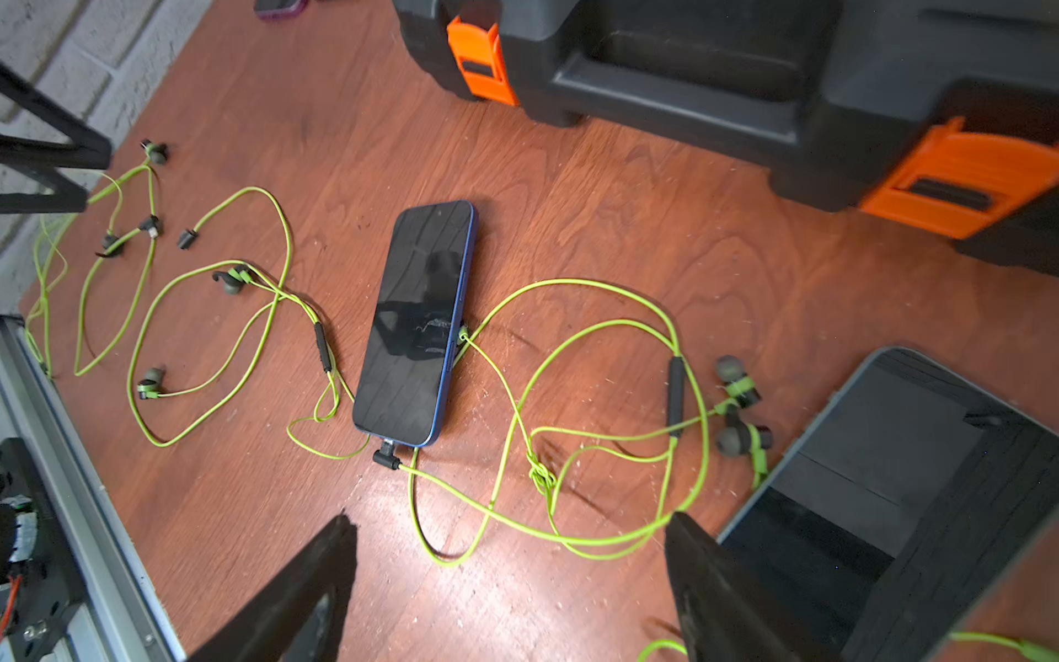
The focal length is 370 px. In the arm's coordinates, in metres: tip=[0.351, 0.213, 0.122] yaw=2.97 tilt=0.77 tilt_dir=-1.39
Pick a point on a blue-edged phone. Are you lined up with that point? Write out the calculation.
Blue-edged phone: pixel (410, 357)
Going straight down, the gripper lands at: (578, 481)
Error right in the image ≈ -0.098 m
Error up in the image ≈ 0.063 m
Image right, in the arm's axes = (cos(yaw), sin(yaw)) = (cos(2.97), sin(2.97)) = (-0.985, 0.171)
Image up, in the arm's axes = (-sin(yaw), cos(yaw)) = (-0.171, -0.985)
Move = error right × image right + error up × image up = -0.098 × (-0.985, 0.171) + 0.063 × (-0.171, -0.985) = (0.086, -0.079) m
New position = tip + move = (0.351, 0.213) + (0.086, -0.079) = (0.437, 0.134) m
Distance to move = √(0.086² + (-0.079)²) = 0.117 m
Lined up (within 0.02 m)? 0.117 ≥ 0.02, so no
